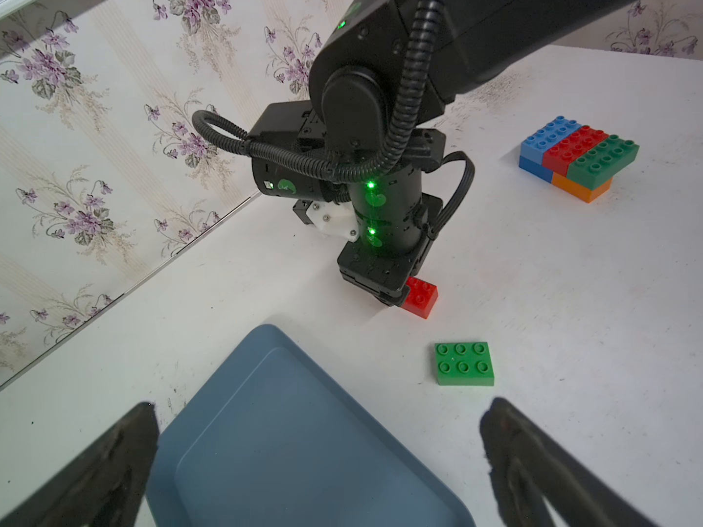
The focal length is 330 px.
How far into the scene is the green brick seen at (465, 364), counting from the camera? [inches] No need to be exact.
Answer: 12
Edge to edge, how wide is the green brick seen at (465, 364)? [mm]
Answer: 49
